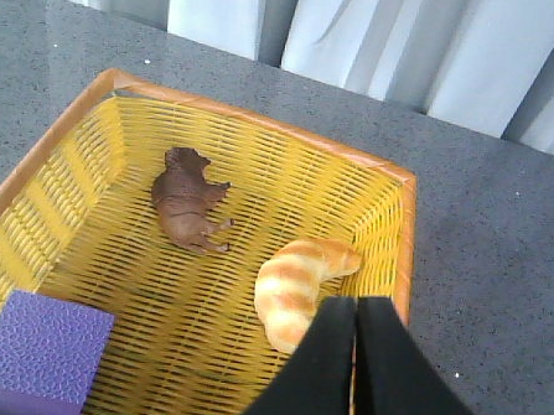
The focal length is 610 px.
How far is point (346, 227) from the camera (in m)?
0.559
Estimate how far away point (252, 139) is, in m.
0.536
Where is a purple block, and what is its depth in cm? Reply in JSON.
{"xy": [35, 367], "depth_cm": 33.9}
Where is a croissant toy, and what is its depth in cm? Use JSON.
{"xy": [291, 275], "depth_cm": 46.1}
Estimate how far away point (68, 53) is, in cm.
62.2
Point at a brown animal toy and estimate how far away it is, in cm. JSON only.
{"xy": [181, 193], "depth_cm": 49.2}
